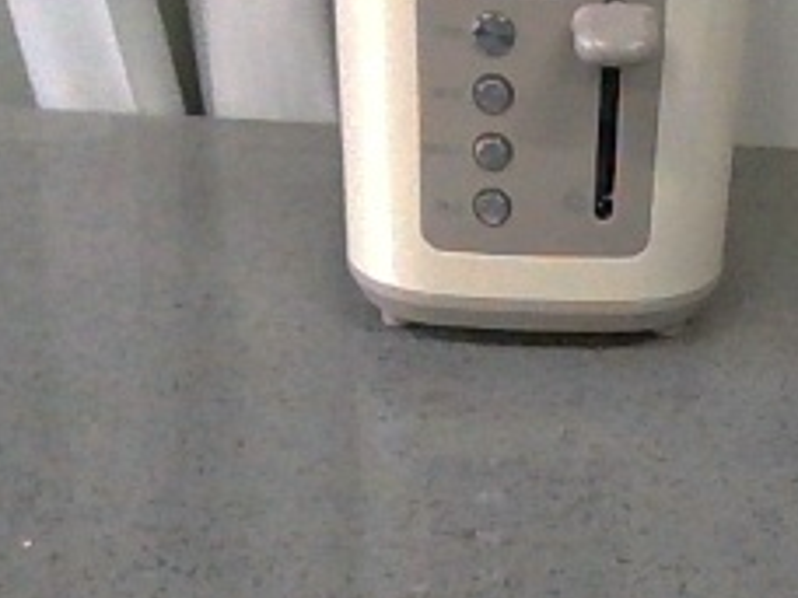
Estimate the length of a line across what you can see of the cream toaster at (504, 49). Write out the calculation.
Physical size ~ 14.2 cm
Endpoints: (339, 41), (741, 62)
Apparent size = sqrt((741 - 339)**2 + (62 - 41)**2) = 403 px
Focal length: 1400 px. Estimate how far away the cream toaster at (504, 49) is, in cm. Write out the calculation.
Distance = focal length * physical size / apparent size = 1400 * 14.2 / 403 = 49.3 cm
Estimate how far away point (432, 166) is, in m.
0.504
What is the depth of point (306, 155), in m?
0.728
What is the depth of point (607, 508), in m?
0.459
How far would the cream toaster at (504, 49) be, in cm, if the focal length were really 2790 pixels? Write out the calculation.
Distance = focal length * physical size / apparent size = 2790 * 14.2 / 403 = 98.3 cm
